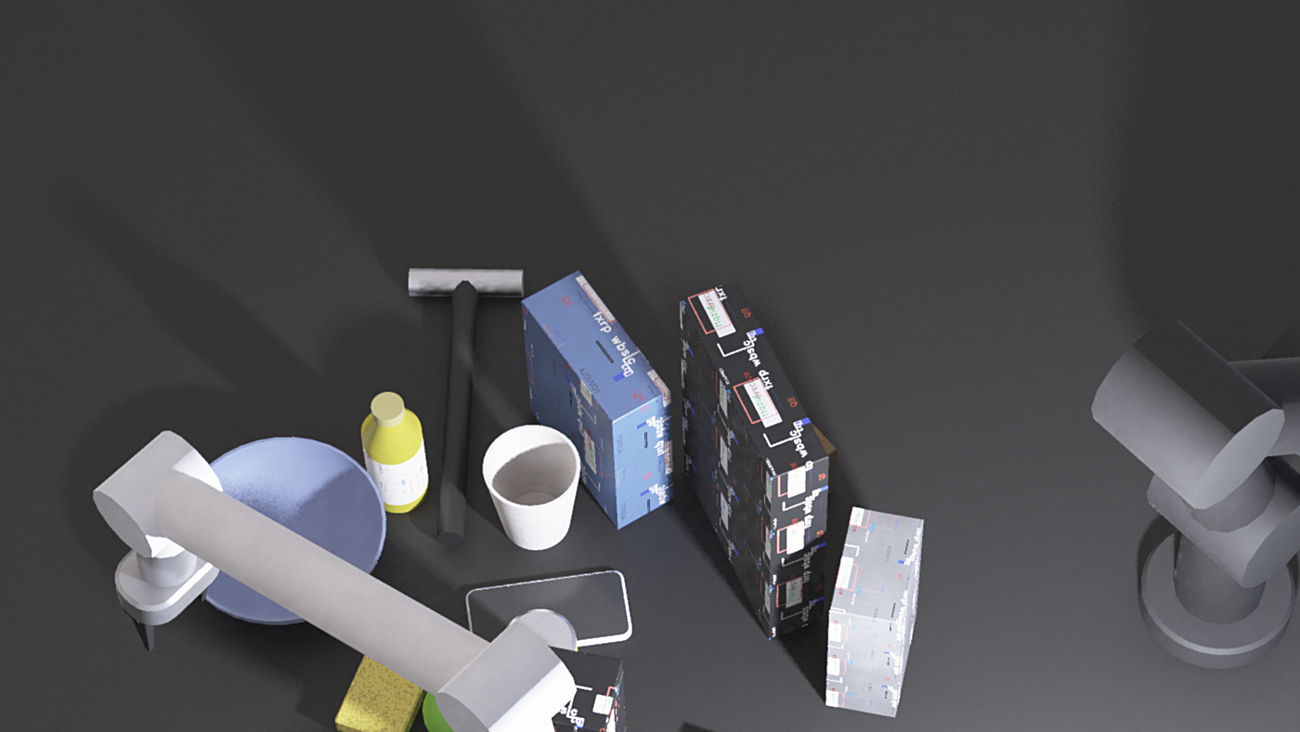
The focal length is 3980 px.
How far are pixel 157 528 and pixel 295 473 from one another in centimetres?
62.6

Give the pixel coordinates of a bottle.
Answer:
(395, 453)

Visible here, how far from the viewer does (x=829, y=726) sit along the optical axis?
3.628m

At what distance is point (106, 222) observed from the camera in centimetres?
393.8

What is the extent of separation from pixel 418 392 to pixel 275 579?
2.652ft

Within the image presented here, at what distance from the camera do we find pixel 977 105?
3992mm

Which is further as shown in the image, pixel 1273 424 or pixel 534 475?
pixel 534 475

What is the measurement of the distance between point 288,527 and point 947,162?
29.84 inches

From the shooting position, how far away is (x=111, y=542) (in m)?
3.745

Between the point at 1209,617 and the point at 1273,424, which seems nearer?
the point at 1273,424

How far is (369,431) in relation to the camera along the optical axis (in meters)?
3.667

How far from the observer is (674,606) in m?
3.697

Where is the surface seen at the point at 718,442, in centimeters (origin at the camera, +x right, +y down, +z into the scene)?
(6.1, 6.9, 358.3)

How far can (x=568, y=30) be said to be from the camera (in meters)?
4.052

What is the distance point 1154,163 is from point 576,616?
0.762 meters

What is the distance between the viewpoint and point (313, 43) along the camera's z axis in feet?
13.285

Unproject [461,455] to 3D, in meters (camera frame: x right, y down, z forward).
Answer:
(-0.179, 0.085, 3.760)

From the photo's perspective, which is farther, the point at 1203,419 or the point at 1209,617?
the point at 1209,617
